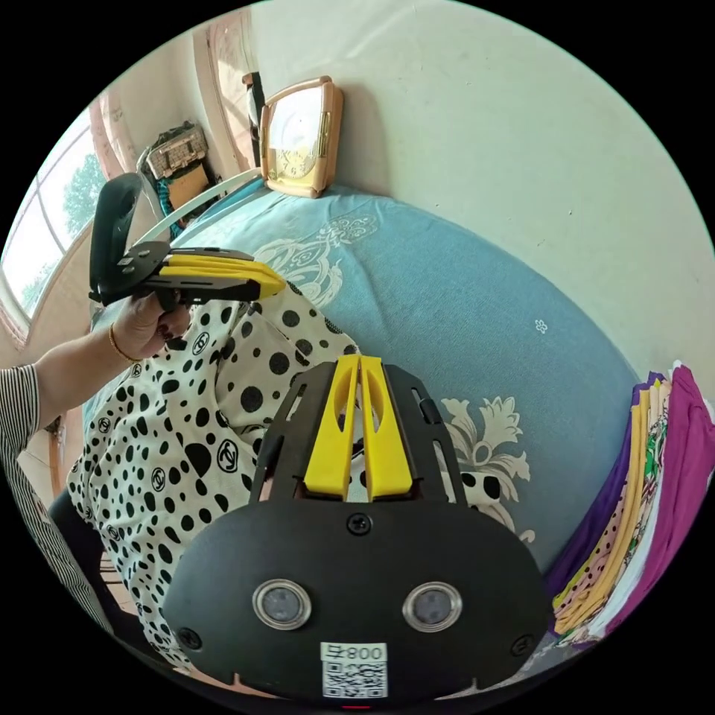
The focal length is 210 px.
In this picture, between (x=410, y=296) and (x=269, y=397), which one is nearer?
(x=269, y=397)

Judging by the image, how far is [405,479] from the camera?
0.060 meters

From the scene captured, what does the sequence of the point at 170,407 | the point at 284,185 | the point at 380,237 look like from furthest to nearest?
the point at 284,185, the point at 380,237, the point at 170,407

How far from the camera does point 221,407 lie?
0.605ft

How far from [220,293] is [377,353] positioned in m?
0.152

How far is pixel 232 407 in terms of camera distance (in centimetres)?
18.4

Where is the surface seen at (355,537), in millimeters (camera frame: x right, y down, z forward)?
(0, 43, 41)

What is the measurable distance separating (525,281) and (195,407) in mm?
462

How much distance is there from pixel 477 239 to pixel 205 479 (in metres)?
0.501

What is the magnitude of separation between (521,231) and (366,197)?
327 millimetres

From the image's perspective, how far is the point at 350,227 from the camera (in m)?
0.325

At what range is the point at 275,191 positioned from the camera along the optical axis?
0.483 meters

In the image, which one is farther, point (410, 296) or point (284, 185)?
point (284, 185)

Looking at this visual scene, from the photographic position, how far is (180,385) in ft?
0.659

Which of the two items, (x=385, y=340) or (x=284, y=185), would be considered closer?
(x=385, y=340)

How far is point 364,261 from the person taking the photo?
0.908ft

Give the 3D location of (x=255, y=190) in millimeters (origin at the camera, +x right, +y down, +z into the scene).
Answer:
(-335, -568, 498)

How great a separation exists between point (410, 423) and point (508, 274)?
0.306 meters

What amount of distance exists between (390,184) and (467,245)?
24.3 cm

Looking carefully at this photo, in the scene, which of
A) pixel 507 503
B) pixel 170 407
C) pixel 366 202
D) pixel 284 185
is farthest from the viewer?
pixel 284 185

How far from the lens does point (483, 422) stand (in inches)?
6.66

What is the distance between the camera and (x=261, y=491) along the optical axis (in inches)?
2.24

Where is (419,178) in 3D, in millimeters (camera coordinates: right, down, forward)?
(124, -365, 307)
